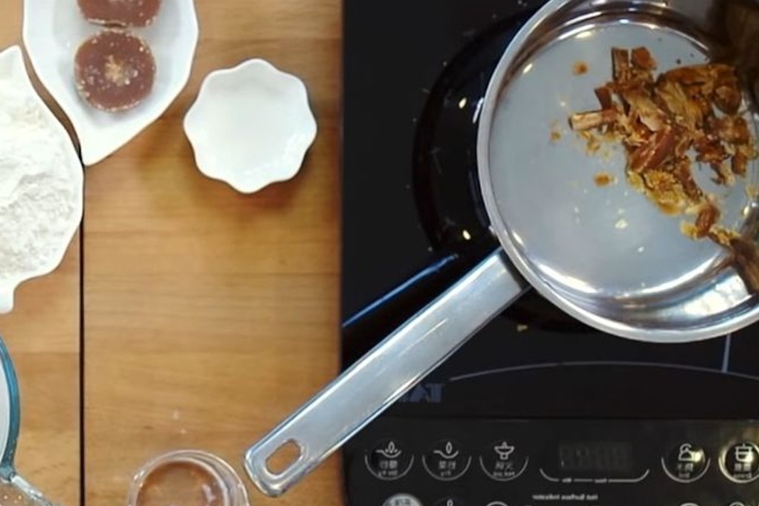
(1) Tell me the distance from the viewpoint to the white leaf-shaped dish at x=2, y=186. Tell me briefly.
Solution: About 100.1 centimeters.
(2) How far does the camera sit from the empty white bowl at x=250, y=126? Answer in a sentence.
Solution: It's about 102.2 centimeters away.
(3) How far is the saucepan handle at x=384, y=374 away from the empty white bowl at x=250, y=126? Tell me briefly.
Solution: Around 19.6 centimeters, point to point.
